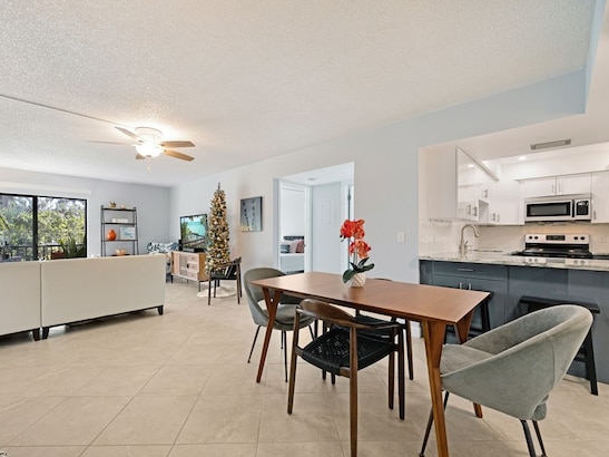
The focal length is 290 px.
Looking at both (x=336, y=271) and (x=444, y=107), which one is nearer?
(x=444, y=107)

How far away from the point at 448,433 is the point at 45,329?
3.92 m

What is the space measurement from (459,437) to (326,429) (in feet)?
2.47

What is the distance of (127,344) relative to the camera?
9.35 feet

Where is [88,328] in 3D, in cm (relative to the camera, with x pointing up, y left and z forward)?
(-122, 264, 332)

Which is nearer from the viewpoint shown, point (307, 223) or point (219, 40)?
point (219, 40)

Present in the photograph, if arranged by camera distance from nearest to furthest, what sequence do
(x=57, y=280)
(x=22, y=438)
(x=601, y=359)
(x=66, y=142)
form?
(x=22, y=438)
(x=601, y=359)
(x=57, y=280)
(x=66, y=142)

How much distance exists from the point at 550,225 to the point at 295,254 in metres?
4.36

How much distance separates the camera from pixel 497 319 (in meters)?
2.81

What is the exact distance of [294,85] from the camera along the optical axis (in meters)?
2.55

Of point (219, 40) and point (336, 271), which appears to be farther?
point (336, 271)

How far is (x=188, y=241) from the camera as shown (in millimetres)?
6872

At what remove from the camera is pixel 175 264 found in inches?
262

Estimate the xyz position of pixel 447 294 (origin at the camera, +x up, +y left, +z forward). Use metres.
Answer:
(-0.42, -0.90, 1.89)

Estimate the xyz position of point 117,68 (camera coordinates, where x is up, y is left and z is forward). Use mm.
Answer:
(1252, 1475, 2181)

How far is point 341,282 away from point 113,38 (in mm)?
2353

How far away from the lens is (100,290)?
3354 mm

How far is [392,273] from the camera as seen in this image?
346 centimetres

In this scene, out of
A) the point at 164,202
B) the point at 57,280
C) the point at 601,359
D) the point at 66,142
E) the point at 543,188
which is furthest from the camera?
the point at 164,202

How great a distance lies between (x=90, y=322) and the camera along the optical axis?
3.52 metres

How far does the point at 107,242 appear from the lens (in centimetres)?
681

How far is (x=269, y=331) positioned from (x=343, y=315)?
86 cm

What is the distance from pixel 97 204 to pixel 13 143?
9.77 ft
